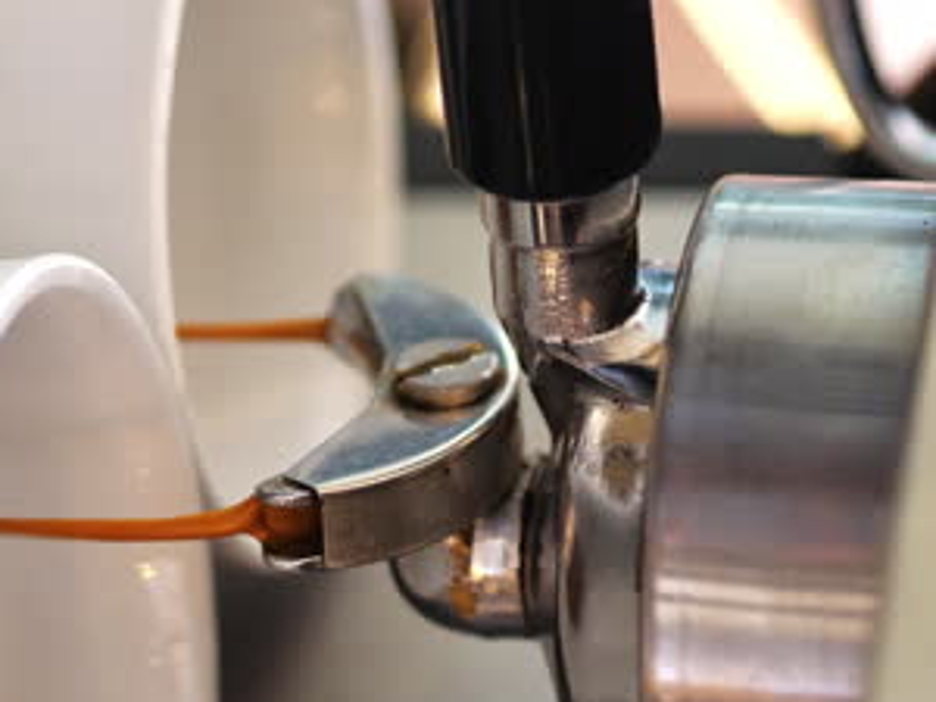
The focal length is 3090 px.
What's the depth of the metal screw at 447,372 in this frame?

~0.332 m

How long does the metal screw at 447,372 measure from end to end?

~0.012 m

